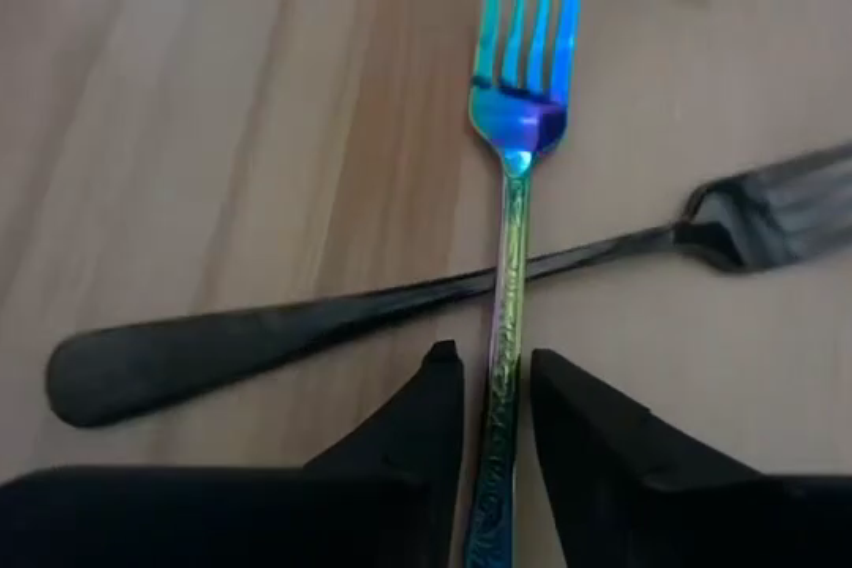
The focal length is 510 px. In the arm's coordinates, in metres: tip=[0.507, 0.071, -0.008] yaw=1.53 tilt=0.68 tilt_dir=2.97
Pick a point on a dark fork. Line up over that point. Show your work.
Dark fork: pixel (422, 300)
Spot straight below the gripper: (505, 378)
Error right in the picture ≈ -0.019 m
Error up in the picture ≈ 0.013 m
Picture right, in the arm's axes = (cos(yaw), sin(yaw)) = (cos(1.53), sin(1.53)) = (0.041, 0.999)
Picture up, in the arm's axes = (-sin(yaw), cos(yaw)) = (-0.999, 0.041)
Move = error right × picture right + error up × picture up = -0.019 × (0.041, 0.999) + 0.013 × (-0.999, 0.041) = (-0.014, -0.018) m
Goal = tip + move = (0.507, 0.071) + (-0.014, -0.018) = (0.493, 0.053) m
Distance to move = √((-0.014)² + (-0.018)²) = 0.023 m
Lined up before the move (within 0.02 m)? 0.023 ≥ 0.02, so no
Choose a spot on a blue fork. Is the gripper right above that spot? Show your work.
Blue fork: pixel (505, 237)
Spot straight below the gripper: (505, 378)
Error right in the picture ≈ -0.002 m
Error up in the picture ≈ 0.025 m
Picture right, in the arm's axes = (cos(yaw), sin(yaw)) = (cos(1.53), sin(1.53)) = (0.041, 0.999)
Picture up, in the arm's axes = (-sin(yaw), cos(yaw)) = (-0.999, 0.041)
Move = error right × picture right + error up × picture up = -0.002 × (0.041, 0.999) + 0.025 × (-0.999, 0.041) = (-0.025, -0.001) m
Goal = tip + move = (0.507, 0.071) + (-0.025, -0.001) = (0.482, 0.070) m
Distance to move = √((-0.025)² + (-0.001)²) = 0.025 m
Lined up (within 0.02 m)? 0.025 ≥ 0.02, so no
